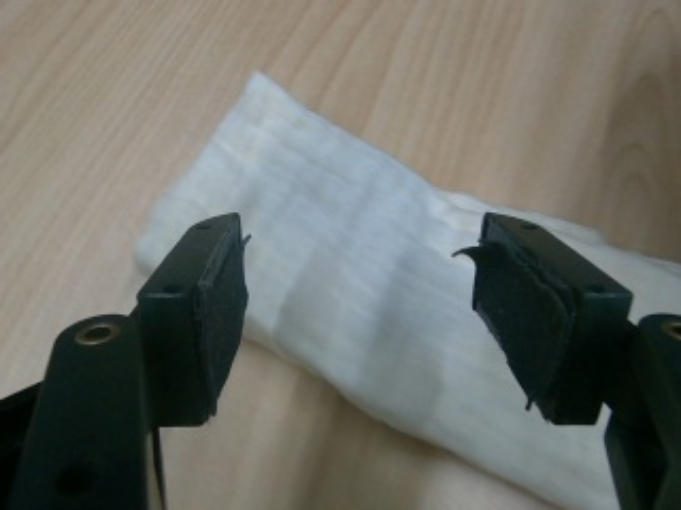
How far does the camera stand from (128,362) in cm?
6.4

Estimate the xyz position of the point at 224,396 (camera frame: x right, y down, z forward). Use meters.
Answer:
(-0.034, 0.041, 0.133)

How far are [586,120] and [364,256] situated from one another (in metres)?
0.102

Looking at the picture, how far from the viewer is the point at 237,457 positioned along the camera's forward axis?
12.7 centimetres

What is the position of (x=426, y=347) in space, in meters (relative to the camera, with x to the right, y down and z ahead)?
(0.026, 0.028, 0.141)

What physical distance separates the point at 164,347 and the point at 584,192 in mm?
149

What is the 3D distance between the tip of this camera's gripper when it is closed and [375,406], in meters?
0.043

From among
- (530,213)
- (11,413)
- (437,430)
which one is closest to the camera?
(11,413)

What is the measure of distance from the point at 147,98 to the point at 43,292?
81 mm

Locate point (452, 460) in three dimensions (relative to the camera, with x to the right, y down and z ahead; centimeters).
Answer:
(3.1, 5.7, 12.9)

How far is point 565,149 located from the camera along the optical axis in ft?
0.557

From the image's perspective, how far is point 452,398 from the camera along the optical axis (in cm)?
13.5

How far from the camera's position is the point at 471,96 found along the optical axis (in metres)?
0.178

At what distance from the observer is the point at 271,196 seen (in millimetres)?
158

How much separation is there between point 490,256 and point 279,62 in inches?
4.93

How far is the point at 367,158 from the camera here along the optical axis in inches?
6.51

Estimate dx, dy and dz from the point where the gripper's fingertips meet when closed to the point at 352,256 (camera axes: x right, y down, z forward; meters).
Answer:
(-0.003, -0.006, 0.038)

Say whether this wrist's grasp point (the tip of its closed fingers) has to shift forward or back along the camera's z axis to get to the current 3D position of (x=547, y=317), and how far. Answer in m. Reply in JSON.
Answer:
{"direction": "back", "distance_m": 0.034}

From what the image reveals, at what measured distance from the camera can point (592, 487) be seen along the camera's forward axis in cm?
12.8

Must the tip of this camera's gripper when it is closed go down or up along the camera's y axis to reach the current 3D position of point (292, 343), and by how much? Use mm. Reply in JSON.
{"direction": "down", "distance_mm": 20}

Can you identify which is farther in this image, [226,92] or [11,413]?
[226,92]

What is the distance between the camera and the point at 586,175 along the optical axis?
166 mm

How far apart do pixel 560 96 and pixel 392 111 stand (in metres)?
0.066

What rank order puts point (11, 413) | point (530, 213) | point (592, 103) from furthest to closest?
point (592, 103) → point (530, 213) → point (11, 413)

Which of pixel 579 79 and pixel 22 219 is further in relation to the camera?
pixel 579 79

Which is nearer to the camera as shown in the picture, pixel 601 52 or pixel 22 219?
pixel 22 219

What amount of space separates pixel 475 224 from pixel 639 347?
0.090 metres
